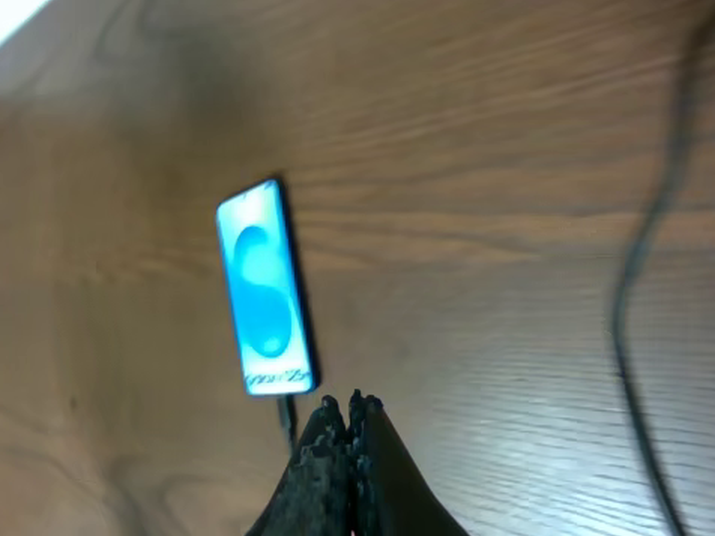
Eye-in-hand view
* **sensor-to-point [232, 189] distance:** 39.2 cm
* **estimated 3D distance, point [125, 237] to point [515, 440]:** 41.2 cm
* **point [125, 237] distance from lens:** 48.9 cm
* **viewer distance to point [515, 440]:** 26.8 cm
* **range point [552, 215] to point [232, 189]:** 24.7 cm
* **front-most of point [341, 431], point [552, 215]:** point [341, 431]
